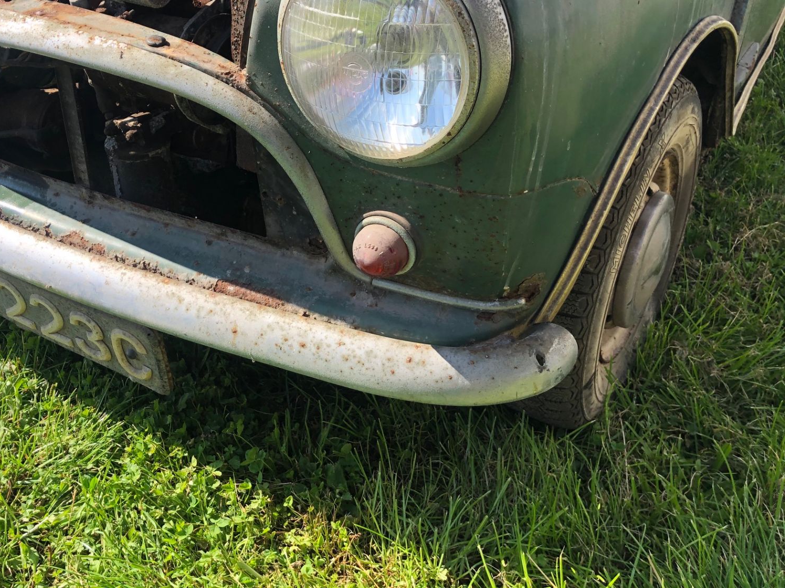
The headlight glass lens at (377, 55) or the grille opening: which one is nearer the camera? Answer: The headlight glass lens.
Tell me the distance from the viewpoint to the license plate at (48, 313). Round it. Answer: Approximately 1.4 m.
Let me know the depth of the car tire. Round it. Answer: Approximately 1.3 m.
